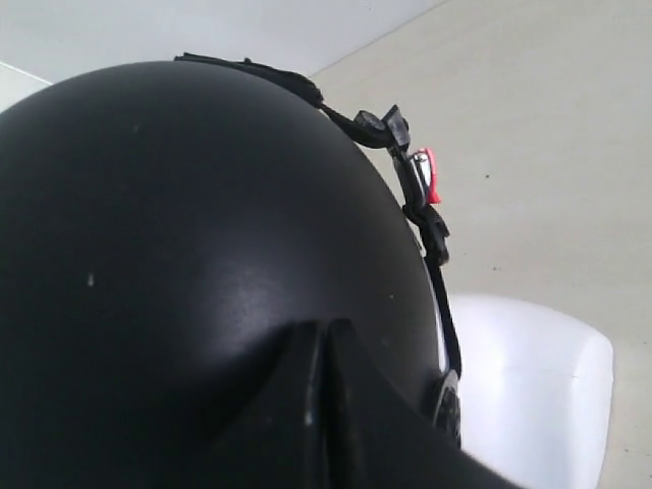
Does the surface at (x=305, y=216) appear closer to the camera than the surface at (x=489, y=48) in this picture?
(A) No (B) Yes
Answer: B
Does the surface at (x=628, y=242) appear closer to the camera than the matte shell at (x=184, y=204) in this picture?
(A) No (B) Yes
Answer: A
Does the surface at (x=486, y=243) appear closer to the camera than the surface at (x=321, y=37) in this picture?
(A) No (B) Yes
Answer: B
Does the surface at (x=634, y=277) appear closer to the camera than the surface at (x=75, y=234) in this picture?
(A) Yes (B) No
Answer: B
